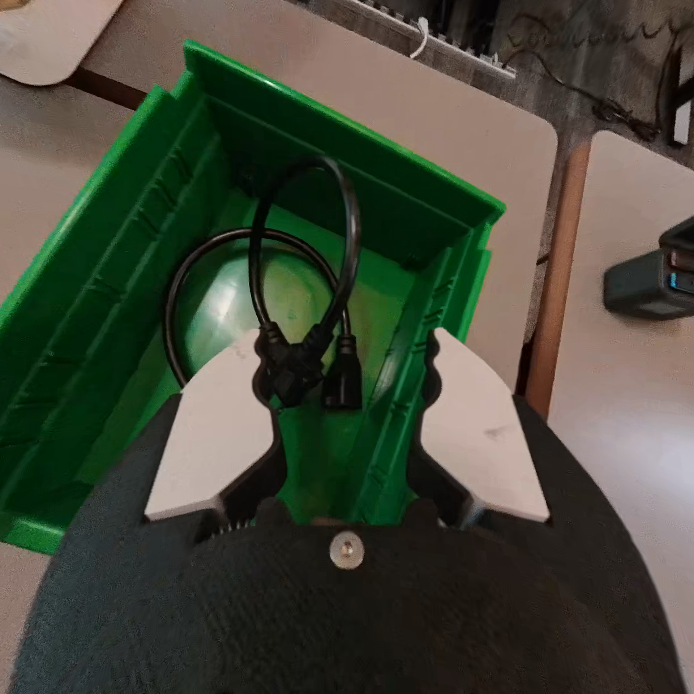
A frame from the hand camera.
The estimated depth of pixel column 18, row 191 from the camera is 230 mm.
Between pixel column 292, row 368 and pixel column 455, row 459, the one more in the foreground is pixel column 455, row 459.
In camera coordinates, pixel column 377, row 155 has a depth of 184 mm.
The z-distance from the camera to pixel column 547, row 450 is 72 mm.
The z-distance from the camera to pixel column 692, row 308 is 263 mm.
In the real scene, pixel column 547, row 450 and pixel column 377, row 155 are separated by 187 mm, point to point.
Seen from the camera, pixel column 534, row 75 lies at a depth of 1283 mm.
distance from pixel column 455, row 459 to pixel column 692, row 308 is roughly 351 mm
